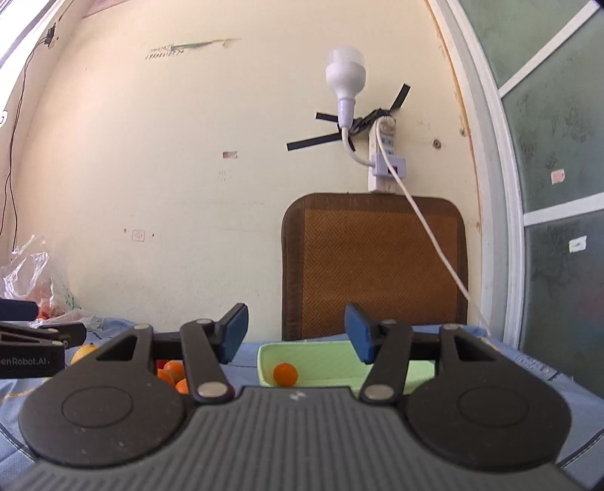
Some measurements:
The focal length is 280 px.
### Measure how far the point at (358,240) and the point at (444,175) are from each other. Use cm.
Roughly 26.6 centimetres

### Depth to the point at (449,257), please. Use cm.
Roughly 52.7 centimetres

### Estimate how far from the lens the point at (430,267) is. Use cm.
Roughly 52.5 centimetres

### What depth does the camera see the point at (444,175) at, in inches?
Roughly 22.1 inches

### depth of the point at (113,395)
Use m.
Roughly 0.045 metres

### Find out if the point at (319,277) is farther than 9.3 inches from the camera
Yep

